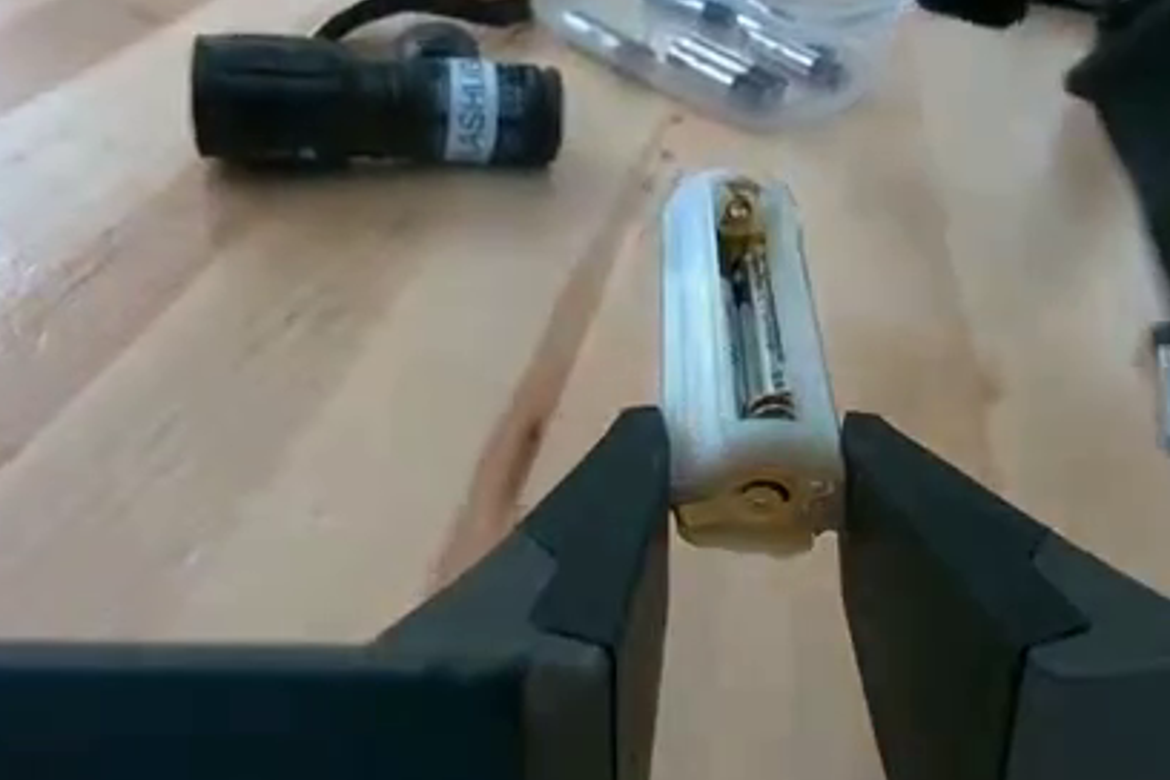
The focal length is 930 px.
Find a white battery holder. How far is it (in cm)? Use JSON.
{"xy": [744, 357], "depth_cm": 10.5}
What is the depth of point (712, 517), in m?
0.098
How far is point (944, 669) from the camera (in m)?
0.071
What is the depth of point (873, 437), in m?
0.098
